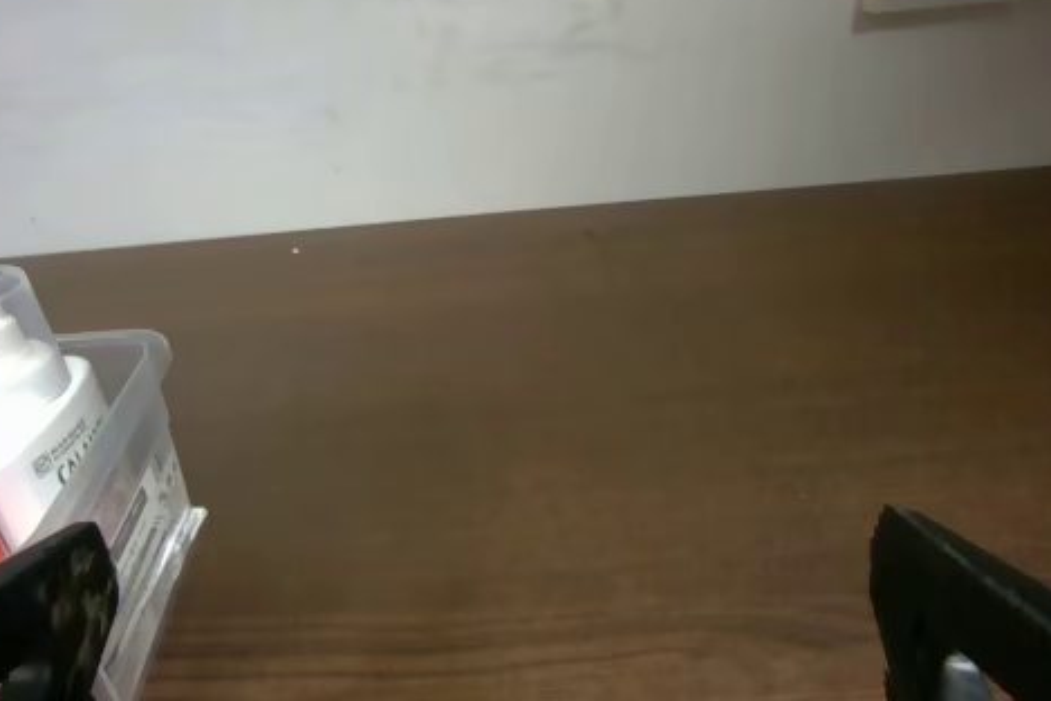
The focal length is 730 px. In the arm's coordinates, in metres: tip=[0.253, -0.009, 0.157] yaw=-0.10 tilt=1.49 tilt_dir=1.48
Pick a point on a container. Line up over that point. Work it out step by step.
Container: at (126, 469)
Going straight down, the gripper lands: below the picture
Error right in the picture ≈ -0.127 m
Error up in the picture ≈ 0.126 m
Picture right, in the arm's axes = (cos(yaw), sin(yaw)) = (cos(-0.10), sin(-0.10)) = (0.995, -0.100)
Picture up, in the arm's axes = (-sin(yaw), cos(yaw)) = (0.100, 0.995)
Move = error right × picture right + error up × picture up = -0.127 × (0.995, -0.100) + 0.126 × (0.100, 0.995) = (-0.114, 0.138) m
Target = tip + move = (0.253, -0.009) + (-0.114, 0.138) = (0.139, 0.129) m
Length of the move = √((-0.114)² + 0.138²) = 0.179 m
Lined up already (within 0.02 m)? 0.179 ≥ 0.02, so no
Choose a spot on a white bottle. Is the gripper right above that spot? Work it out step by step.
White bottle: at (32, 431)
Going straight down, the gripper lands: below the picture
Error right in the picture ≈ -0.153 m
Error up in the picture ≈ 0.123 m
Picture right, in the arm's axes = (cos(yaw), sin(yaw)) = (cos(-0.10), sin(-0.10)) = (0.995, -0.100)
Picture up, in the arm's axes = (-sin(yaw), cos(yaw)) = (0.100, 0.995)
Move = error right × picture right + error up × picture up = -0.153 × (0.995, -0.100) + 0.123 × (0.100, 0.995) = (-0.140, 0.138) m
Target = tip + move = (0.253, -0.009) + (-0.140, 0.138) = (0.113, 0.129) m
Length of the move = √((-0.140)² + 0.138²) = 0.197 m
Lined up (within 0.02 m)? 0.197 ≥ 0.02, so no
